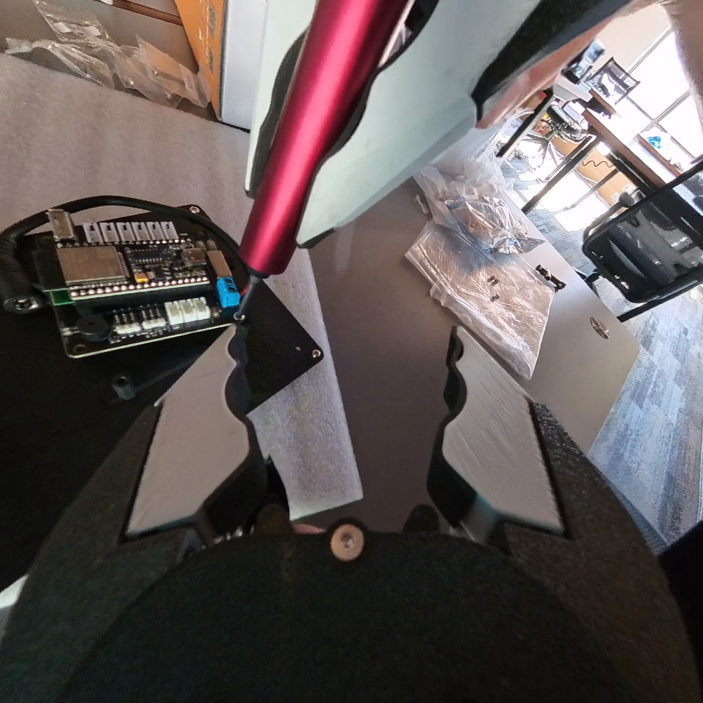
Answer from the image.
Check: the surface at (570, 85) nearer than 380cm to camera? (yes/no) yes
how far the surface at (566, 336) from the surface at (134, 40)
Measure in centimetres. 53.2cm
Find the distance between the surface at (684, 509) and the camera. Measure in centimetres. 153.2cm
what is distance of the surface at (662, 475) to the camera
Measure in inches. 63.0in
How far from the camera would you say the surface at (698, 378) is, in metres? 2.525m
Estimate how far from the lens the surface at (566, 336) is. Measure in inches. 14.0in
